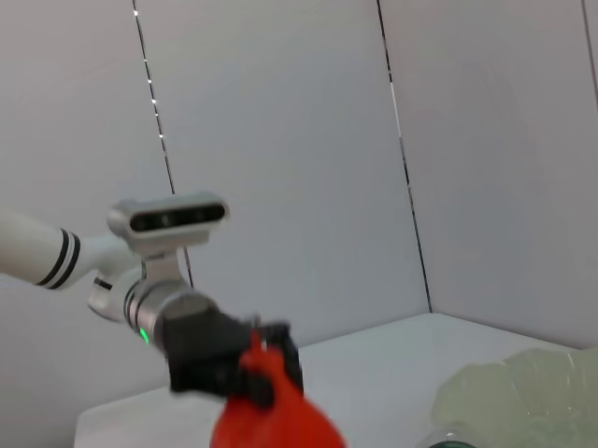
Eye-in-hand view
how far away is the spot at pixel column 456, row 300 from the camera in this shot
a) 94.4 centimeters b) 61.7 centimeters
a
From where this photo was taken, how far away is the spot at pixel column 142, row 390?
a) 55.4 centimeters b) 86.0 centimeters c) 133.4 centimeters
b
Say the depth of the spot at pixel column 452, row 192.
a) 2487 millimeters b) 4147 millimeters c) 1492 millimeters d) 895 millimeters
d
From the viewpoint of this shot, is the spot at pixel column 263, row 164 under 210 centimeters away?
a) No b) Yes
b
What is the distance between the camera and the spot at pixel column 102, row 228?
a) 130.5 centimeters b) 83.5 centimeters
b
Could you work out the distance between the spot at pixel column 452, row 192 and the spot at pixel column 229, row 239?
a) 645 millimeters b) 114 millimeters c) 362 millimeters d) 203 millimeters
c
